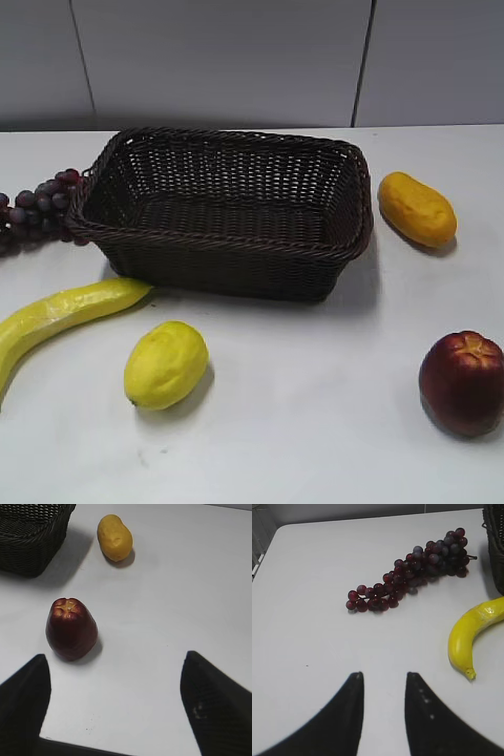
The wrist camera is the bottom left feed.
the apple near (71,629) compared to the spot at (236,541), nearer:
The apple near (71,629)
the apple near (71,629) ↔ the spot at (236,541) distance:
43.3 cm
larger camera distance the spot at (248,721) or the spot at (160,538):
The spot at (160,538)
